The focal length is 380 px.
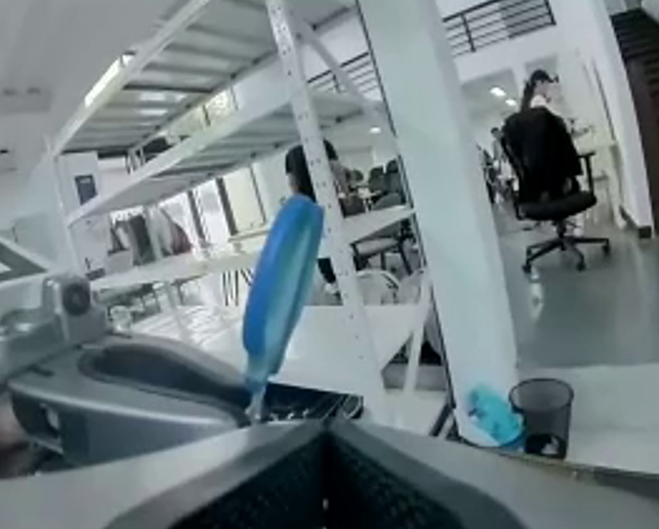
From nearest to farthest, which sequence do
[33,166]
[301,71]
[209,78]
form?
[301,71]
[209,78]
[33,166]

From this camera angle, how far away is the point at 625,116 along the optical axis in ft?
7.249

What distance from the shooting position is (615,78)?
7.080ft

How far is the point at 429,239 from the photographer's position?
131.2cm

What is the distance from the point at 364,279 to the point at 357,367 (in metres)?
0.785

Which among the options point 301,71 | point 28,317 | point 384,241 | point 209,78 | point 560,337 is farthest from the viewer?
point 384,241

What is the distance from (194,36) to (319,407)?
152.5 cm

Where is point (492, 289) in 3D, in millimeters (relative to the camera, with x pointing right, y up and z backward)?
(577, -93, -1281)

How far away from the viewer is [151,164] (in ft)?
4.448

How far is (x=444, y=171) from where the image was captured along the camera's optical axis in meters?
1.215

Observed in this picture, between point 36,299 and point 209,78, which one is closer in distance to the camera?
point 36,299

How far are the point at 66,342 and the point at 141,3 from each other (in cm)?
269.2

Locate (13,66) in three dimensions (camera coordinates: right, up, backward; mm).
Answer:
(-2617, 1586, -2353)

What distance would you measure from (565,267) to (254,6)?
7.897 ft

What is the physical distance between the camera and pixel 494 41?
5686mm

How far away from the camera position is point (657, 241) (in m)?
2.157

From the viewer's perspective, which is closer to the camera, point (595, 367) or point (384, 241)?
point (595, 367)

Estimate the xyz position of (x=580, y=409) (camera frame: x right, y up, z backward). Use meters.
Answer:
(0.952, -0.569, -1.252)

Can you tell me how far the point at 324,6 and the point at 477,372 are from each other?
1532 millimetres

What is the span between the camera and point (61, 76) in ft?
9.234

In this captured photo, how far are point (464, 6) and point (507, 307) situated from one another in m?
6.723

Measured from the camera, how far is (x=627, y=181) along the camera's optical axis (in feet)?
8.055

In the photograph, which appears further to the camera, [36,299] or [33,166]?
[33,166]
